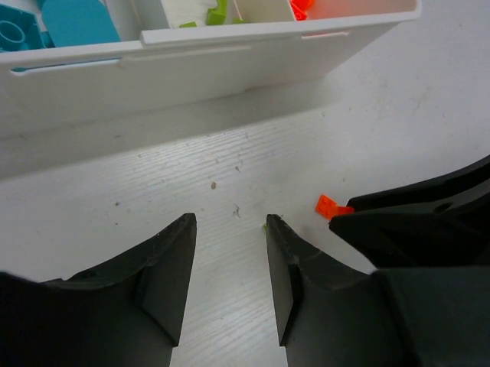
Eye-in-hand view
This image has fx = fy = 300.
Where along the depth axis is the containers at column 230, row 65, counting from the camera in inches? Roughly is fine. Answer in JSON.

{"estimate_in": 8}

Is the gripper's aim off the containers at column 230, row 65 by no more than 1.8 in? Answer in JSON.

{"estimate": true}

